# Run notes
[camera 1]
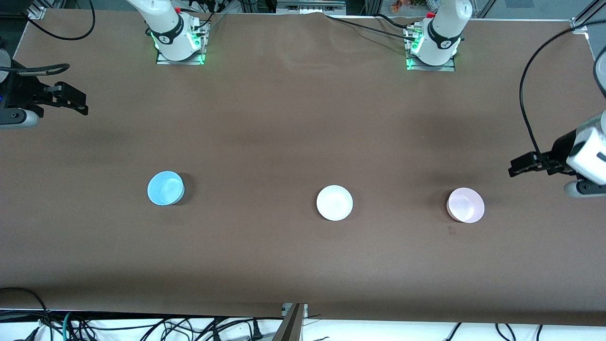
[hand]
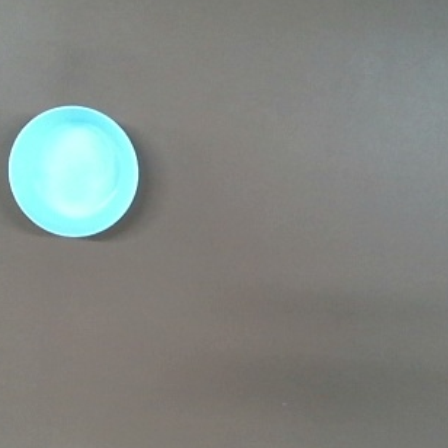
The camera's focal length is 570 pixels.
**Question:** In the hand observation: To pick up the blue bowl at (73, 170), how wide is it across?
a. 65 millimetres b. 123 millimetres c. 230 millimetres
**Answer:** b

